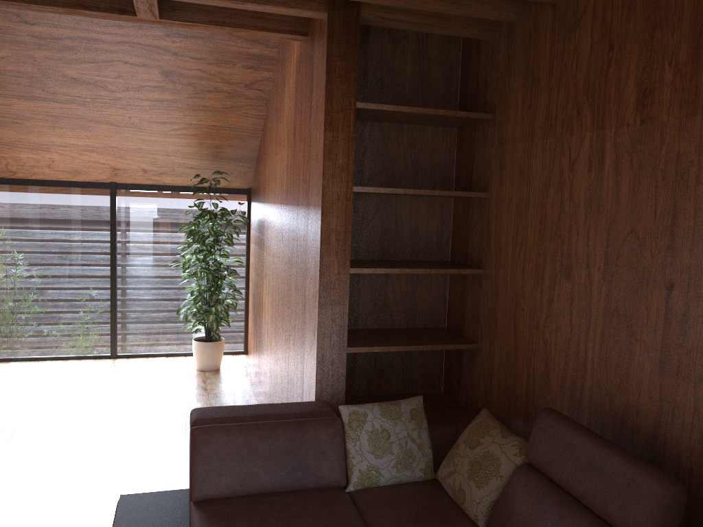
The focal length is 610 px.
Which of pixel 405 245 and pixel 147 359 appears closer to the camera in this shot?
pixel 405 245

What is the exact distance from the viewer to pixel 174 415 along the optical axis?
4.08 meters

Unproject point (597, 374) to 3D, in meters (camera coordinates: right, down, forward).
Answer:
(0.85, 0.39, 2.20)

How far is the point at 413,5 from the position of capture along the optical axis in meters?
2.55

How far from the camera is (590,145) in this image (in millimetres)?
2254

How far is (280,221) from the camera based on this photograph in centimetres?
391

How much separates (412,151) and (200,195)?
2813mm

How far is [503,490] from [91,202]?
14.5 feet

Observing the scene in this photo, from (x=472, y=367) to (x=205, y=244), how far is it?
2752mm

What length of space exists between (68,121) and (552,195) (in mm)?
3650

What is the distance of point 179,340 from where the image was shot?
5.60 m

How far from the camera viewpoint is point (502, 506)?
2.14 m

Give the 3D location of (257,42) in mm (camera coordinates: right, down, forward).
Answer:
(-681, -1476, 3994)

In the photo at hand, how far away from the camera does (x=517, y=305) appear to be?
273 centimetres

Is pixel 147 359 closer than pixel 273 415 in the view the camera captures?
No

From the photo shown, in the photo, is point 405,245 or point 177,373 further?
point 177,373

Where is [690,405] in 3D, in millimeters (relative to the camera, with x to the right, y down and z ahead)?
(972, 409, 1800)

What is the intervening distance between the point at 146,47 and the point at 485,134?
91.6 inches

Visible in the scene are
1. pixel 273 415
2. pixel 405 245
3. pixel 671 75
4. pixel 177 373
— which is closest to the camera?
pixel 671 75

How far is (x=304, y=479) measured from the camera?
95.5 inches

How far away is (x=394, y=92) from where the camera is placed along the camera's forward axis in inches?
127

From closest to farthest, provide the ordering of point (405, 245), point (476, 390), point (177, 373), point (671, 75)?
1. point (671, 75)
2. point (476, 390)
3. point (405, 245)
4. point (177, 373)

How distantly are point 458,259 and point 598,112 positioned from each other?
4.14 ft
